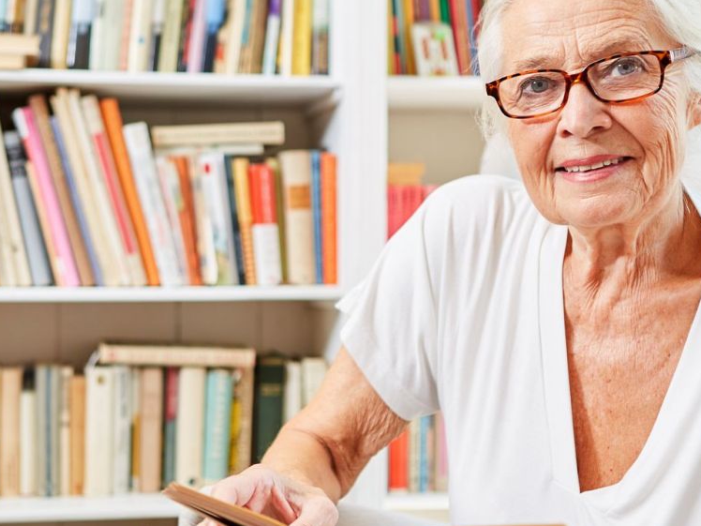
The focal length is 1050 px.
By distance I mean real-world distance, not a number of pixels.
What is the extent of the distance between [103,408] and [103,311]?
10.2 inches

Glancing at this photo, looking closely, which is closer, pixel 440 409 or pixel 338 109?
pixel 440 409

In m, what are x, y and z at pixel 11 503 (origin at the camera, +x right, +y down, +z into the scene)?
(-0.58, 0.41, 1.78)

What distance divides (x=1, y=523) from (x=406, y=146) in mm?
1077

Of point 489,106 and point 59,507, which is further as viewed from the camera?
point 59,507

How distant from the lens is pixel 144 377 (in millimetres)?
1866

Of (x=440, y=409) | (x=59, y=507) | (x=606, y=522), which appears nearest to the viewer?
(x=606, y=522)

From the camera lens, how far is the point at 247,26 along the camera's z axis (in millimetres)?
1870

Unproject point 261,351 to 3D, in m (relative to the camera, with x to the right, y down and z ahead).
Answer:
(-0.18, 0.18, 2.12)

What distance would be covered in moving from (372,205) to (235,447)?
50 cm

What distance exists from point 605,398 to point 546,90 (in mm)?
297

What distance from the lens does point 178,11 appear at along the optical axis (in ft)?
6.08

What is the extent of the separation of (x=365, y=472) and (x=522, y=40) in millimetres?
1058

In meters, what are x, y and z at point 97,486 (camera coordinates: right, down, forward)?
(-0.45, 0.40, 1.85)

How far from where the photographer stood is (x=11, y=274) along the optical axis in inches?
70.6

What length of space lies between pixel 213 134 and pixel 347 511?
1.02 meters

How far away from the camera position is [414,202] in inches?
75.3

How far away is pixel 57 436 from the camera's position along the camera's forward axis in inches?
72.8

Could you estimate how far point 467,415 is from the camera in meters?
1.09

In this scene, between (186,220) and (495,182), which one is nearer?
(495,182)

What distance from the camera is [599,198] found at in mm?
928

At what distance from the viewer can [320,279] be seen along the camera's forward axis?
1906 mm

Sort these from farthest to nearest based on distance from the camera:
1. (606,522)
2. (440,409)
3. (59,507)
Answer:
(59,507)
(440,409)
(606,522)
